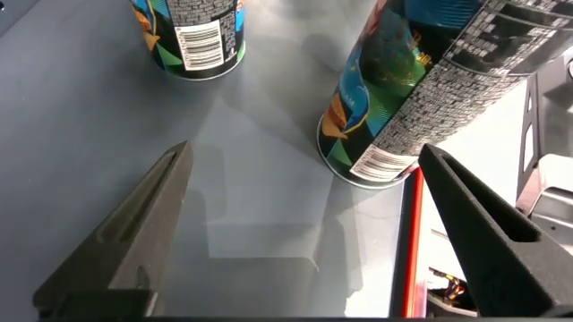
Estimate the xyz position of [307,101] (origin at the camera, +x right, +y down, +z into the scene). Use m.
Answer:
(0.014, -0.044, 0.201)

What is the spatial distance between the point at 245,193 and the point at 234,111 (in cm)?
5.7

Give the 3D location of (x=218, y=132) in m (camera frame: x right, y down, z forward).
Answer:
(-0.042, -0.021, 0.184)

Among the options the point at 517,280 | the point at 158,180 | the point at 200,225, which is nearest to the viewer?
the point at 517,280

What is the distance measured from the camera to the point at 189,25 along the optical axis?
159 mm

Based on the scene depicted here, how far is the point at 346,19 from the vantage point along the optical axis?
9.39 inches

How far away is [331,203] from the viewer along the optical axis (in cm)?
17.1

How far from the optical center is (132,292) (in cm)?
6.4

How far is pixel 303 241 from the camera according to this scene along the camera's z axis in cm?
15.9

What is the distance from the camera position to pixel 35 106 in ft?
0.593

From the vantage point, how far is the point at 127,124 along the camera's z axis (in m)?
0.181

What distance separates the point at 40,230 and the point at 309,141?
0.504 feet

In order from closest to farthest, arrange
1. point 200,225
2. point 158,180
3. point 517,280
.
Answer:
point 517,280, point 158,180, point 200,225

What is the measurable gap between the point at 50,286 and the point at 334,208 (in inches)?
5.17

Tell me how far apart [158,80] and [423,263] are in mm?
199

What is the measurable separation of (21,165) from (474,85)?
0.224m

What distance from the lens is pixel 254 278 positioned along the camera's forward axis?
0.490 ft

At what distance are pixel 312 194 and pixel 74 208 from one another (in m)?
0.130

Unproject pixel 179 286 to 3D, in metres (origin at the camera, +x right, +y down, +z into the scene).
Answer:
(-0.053, 0.060, 0.145)

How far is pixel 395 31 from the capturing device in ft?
0.334

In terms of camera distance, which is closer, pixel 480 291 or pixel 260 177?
pixel 480 291

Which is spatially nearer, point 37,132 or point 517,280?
point 517,280
